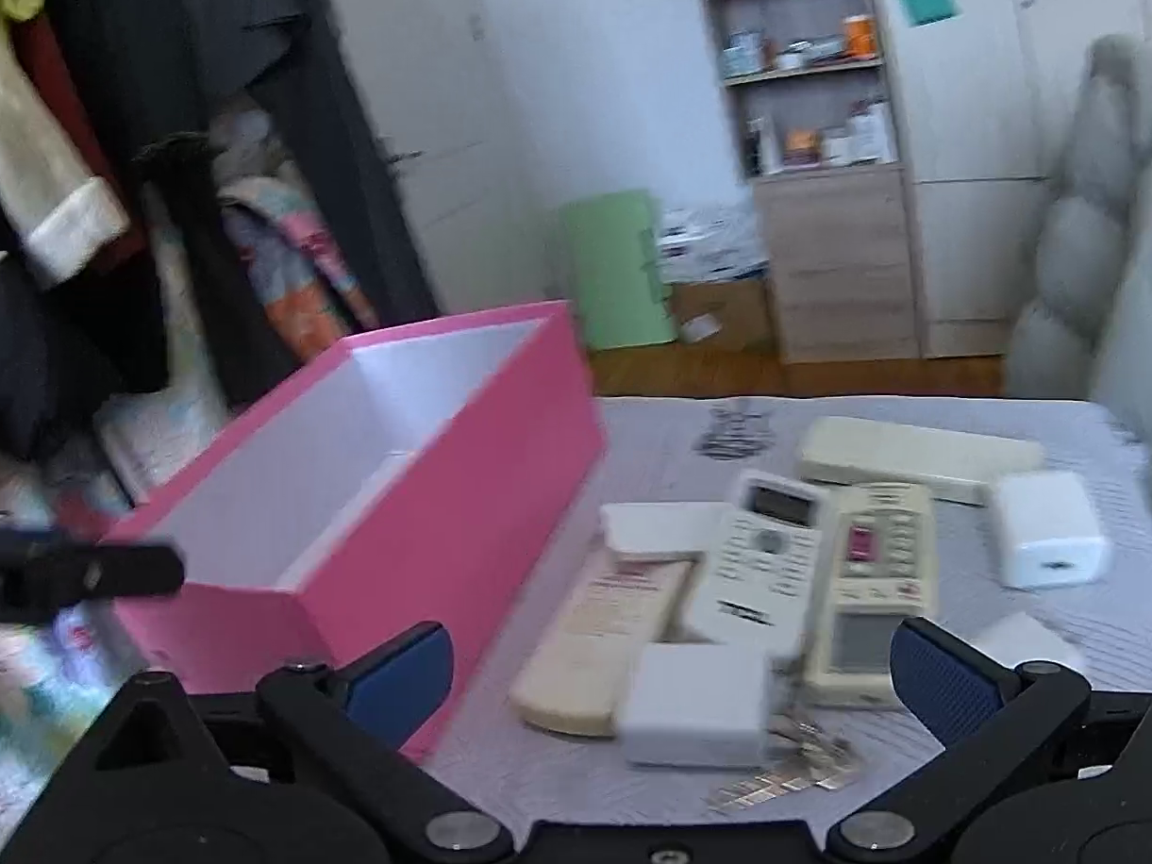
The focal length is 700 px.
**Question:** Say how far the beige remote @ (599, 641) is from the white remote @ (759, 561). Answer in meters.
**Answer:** 0.09 m

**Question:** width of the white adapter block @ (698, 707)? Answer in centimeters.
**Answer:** 6 cm

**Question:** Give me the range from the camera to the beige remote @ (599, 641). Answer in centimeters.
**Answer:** 32 cm

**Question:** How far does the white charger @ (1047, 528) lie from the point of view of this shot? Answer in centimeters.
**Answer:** 30 cm

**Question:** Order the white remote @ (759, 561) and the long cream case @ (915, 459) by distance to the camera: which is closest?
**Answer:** The white remote

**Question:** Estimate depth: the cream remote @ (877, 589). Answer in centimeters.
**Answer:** 31 cm

